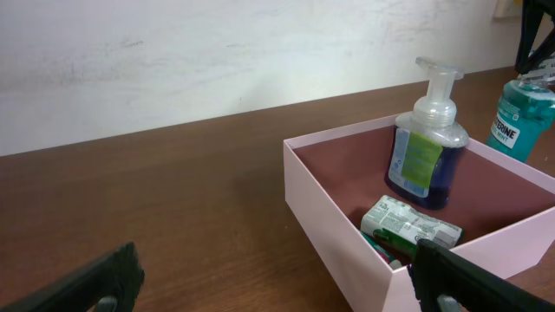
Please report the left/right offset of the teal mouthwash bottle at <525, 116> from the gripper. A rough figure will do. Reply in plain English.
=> Best guess: 11 inches to the right.
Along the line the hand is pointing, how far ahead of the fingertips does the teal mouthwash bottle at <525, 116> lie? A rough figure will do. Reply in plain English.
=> That'd be 10 inches.
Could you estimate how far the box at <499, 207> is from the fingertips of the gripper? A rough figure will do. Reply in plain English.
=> Estimated at 12 inches.
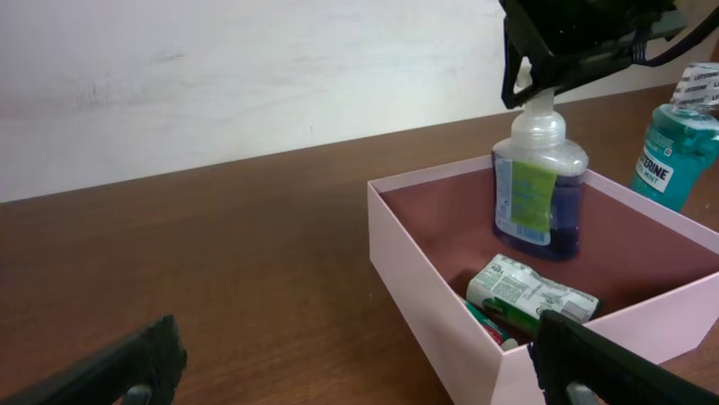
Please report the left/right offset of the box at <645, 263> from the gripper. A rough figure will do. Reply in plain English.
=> Best guess: 9 inches to the right.
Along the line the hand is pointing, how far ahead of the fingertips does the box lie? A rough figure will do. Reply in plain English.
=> That'd be 7 inches.
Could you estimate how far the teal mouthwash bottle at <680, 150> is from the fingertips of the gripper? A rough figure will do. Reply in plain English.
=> Estimated at 15 inches.
